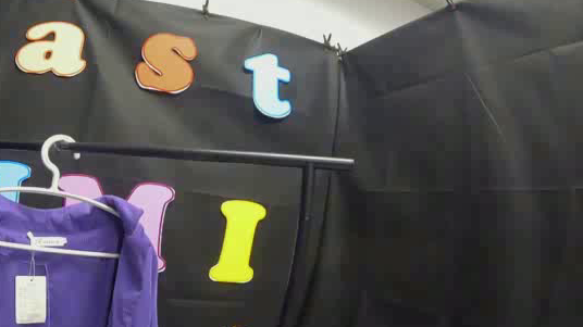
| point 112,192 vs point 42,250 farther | Point 112,192 |
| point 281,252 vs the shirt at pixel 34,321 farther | Point 281,252 |
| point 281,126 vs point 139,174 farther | Point 281,126 |
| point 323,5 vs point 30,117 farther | Point 323,5 |
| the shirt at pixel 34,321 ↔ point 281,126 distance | 106.3 cm |
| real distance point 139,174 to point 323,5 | 155.3 cm |
